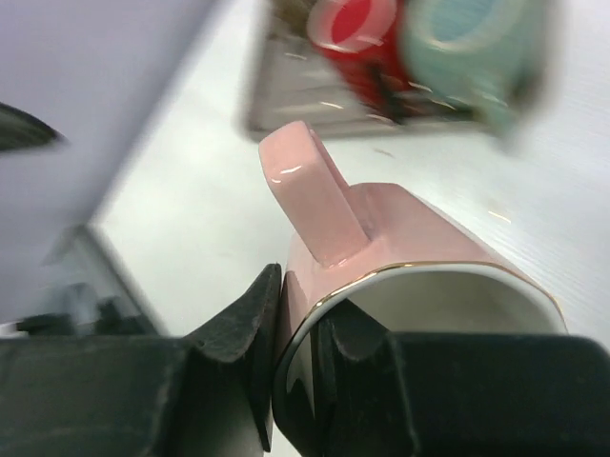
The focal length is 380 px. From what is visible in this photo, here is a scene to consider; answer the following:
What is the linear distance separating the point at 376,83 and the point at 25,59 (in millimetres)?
481

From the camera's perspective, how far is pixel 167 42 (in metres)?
0.612

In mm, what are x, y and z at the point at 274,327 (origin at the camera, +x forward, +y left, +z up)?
(101, 8, -27)

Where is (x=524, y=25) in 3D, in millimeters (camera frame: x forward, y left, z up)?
(270, -161, 147)

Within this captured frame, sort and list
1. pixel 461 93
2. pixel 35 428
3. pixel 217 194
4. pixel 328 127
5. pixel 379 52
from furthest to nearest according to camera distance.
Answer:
pixel 217 194
pixel 328 127
pixel 379 52
pixel 461 93
pixel 35 428

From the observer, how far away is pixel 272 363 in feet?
0.313

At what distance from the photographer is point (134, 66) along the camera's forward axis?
1.966 feet

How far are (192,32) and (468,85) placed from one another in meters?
0.509

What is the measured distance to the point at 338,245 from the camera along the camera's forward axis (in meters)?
0.097

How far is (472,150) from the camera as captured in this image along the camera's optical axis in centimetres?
34.3

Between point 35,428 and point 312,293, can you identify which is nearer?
point 35,428

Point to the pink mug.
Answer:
(410, 228)

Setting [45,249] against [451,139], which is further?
[45,249]

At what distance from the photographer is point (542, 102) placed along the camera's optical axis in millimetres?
319

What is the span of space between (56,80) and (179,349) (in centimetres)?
65.4

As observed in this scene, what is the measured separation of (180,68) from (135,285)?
14.14 inches

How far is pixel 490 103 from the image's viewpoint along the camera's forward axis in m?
0.286

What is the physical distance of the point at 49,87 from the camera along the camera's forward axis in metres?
0.539
